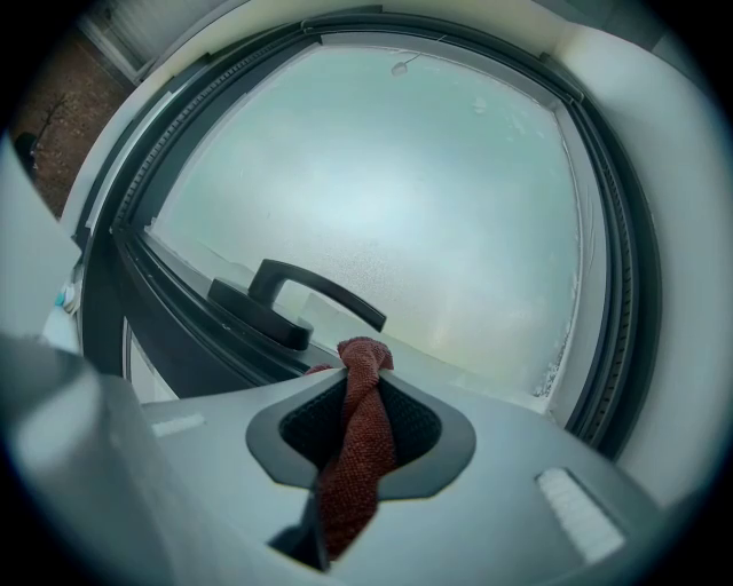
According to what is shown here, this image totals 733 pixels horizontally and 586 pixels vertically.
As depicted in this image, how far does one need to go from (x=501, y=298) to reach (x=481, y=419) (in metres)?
0.141

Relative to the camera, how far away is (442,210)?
7.04 inches

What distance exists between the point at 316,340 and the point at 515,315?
0.740 feet

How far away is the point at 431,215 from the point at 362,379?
17.5 cm

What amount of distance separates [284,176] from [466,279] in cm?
25.7

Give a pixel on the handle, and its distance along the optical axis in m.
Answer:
[268,282], 0.143 m

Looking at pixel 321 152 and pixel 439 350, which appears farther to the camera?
pixel 321 152

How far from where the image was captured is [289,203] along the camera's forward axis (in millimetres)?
189

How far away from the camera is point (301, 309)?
172mm

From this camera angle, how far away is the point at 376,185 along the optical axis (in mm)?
185

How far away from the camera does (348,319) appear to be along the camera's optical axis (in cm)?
17.0

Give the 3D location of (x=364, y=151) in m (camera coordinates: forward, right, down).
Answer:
(0.192, -0.003, -0.177)

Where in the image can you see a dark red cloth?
[355, 441]

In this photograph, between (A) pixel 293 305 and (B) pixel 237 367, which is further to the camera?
(A) pixel 293 305

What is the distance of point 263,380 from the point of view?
0.323 feet

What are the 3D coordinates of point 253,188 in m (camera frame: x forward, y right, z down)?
(0.196, -0.156, -0.137)

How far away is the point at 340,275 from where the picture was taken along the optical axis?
0.176 m

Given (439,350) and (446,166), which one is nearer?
(439,350)

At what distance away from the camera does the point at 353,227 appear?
181 millimetres
